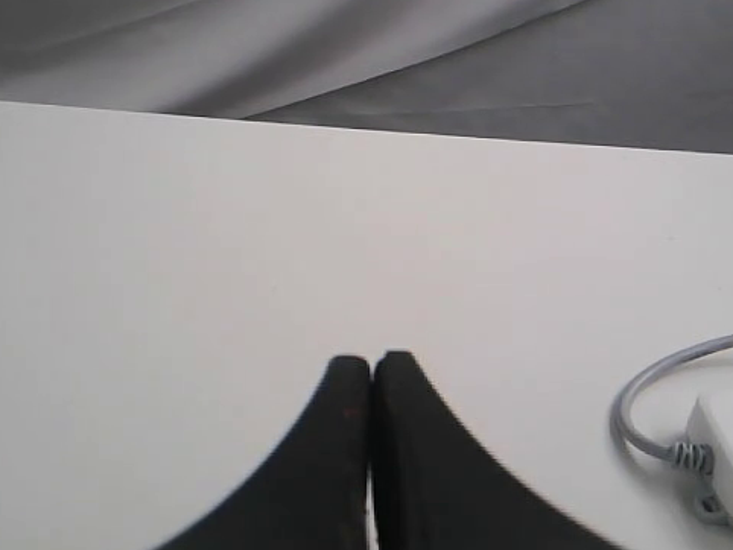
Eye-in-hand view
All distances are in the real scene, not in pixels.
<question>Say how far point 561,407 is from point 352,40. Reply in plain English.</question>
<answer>Estimated: 80.8 centimetres.</answer>
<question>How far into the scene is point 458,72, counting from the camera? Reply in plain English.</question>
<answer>109.9 centimetres or so.</answer>
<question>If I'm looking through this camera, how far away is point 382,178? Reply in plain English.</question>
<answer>I'd say 58.3 centimetres.</answer>
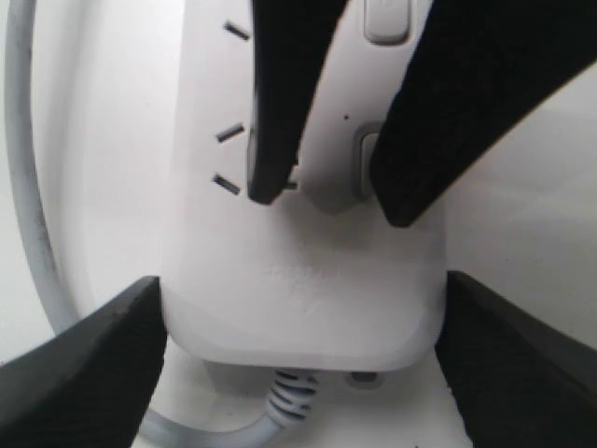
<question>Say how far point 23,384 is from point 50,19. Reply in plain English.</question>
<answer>Estimated: 12.9 centimetres.</answer>
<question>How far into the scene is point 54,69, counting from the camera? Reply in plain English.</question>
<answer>15.1 centimetres or so.</answer>
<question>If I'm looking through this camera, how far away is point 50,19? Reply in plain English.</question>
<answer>I'd say 15.4 centimetres.</answer>
